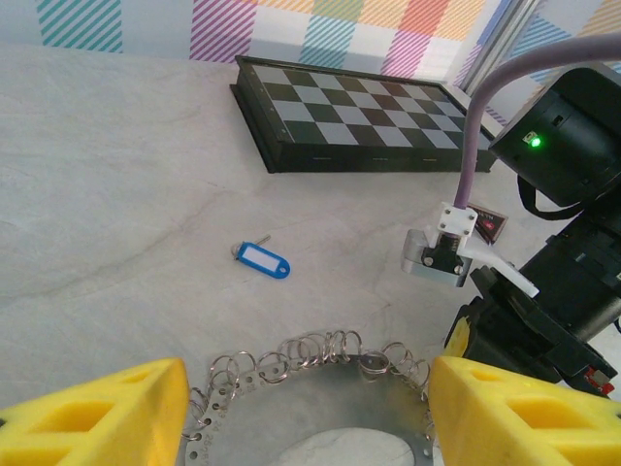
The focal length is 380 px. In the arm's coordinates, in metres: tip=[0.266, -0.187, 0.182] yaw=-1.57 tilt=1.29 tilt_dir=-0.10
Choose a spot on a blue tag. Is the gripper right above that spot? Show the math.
Blue tag: pixel (257, 257)
Spot straight below the gripper: below the image
Offset right in the image ≈ 0.007 m
Offset up in the image ≈ 0.178 m
Image right, in the arm's axes = (cos(yaw), sin(yaw)) = (cos(-1.57), sin(-1.57)) = (0.001, -1.000)
Image up, in the arm's axes = (-sin(yaw), cos(yaw)) = (1.000, 0.001)
Move = offset right × image right + offset up × image up = 0.007 × (0.001, -1.000) + 0.178 × (1.000, 0.001) = (0.178, -0.007) m
New position = tip + move = (0.266, -0.187) + (0.178, -0.007) = (0.444, -0.194) m
Length of the move = √(0.178² + (-0.007)²) = 0.178 m
Lined up (within 0.02 m)? 0.178 ≥ 0.02, so no
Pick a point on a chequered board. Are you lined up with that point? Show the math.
Chequered board: pixel (322, 107)
Spot straight below the gripper: below the image
Offset right in the image ≈ 0.056 m
Offset up in the image ≈ 0.397 m
Image right, in the arm's axes = (cos(yaw), sin(yaw)) = (cos(-1.57), sin(-1.57)) = (0.001, -1.000)
Image up, in the arm's axes = (-sin(yaw), cos(yaw)) = (1.000, 0.001)
Move = offset right × image right + offset up × image up = 0.056 × (0.001, -1.000) + 0.397 × (1.000, 0.001) = (0.397, -0.056) m
New position = tip + move = (0.266, -0.187) + (0.397, -0.056) = (0.663, -0.243) m
Length of the move = √(0.397² + (-0.056)²) = 0.401 m
Lined up (within 0.02 m)? 0.401 ≥ 0.02, so no
